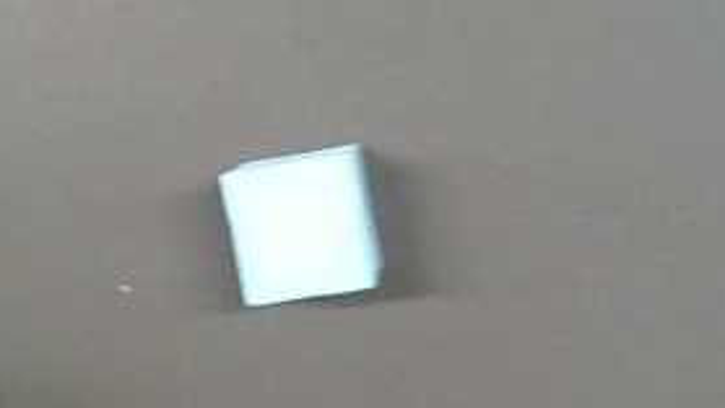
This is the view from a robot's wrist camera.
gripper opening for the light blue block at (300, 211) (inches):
2.5
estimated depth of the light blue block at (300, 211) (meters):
0.447
